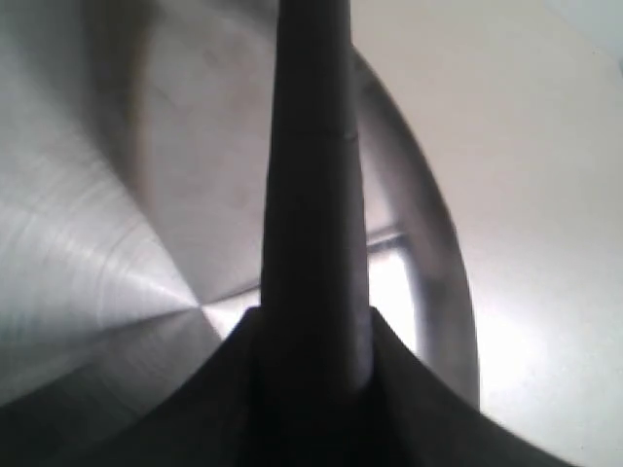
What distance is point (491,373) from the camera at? 24.9 centimetres
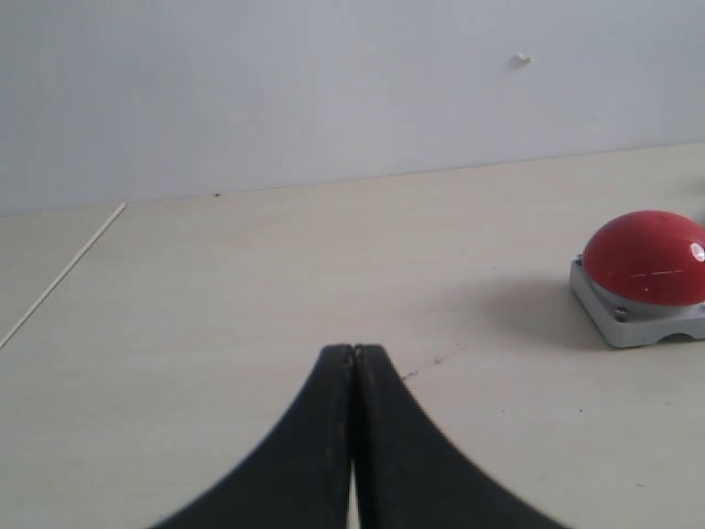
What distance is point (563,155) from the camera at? 69.4 centimetres
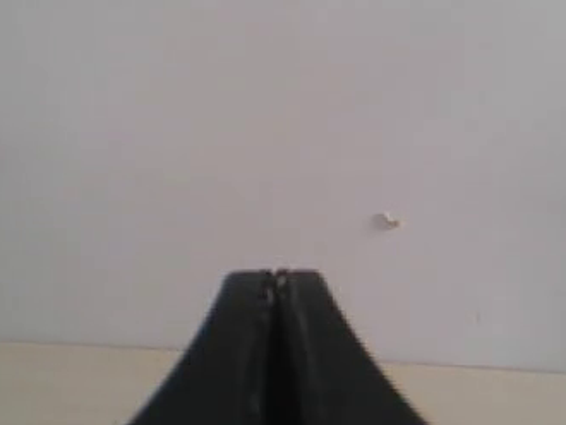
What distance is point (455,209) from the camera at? 71.2 centimetres
